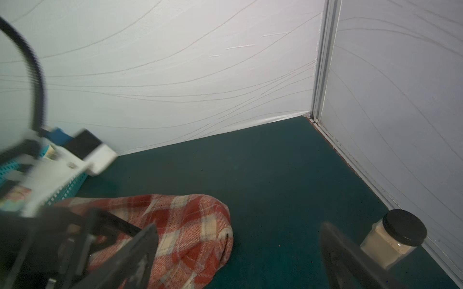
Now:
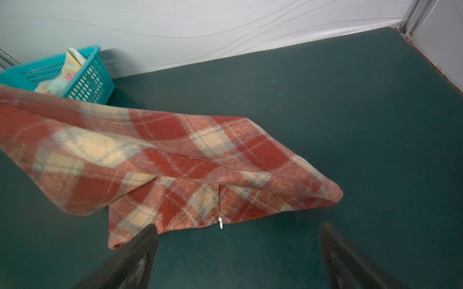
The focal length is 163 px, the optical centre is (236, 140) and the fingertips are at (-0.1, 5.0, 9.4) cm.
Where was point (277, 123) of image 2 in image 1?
[233, 190]
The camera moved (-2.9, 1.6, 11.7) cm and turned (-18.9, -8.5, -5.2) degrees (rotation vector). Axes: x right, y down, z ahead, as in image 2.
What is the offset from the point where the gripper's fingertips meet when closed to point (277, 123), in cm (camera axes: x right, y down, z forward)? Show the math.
In image 1: (233, 190)
Lens distortion: small
Corrected for the turn = (233, 190) rotated by (18.9, 8.5, 5.2) degrees = (255, 135)
Shift in x = 255 - 277 = -22 px
Pixels from centre = 255 - 236 = 19 px
Depth = (focal length * move right - pixels from centre * move ahead) / shift = (163 * (-2.9) - 19 * 11.7) / (-22) = (-472.7 - 222.3) / (-22) = -695 / (-22) = 31.6 cm
Right of the camera: about 8.0 cm
Down from the camera: about -3.1 cm
Offset = (right, down, depth) - fingertips = (8.0, -3.1, 31.6) - (-0.1, 5.0, 9.4) = (8.1, -8.1, 22.2) cm
Would closing now pinch that exact spot? no
